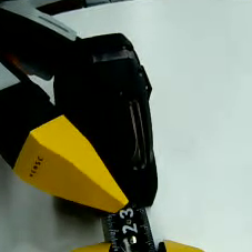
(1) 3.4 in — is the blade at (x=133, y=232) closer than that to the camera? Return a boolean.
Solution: false
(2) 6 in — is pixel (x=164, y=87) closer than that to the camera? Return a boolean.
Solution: false
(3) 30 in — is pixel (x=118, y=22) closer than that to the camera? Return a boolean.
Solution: true
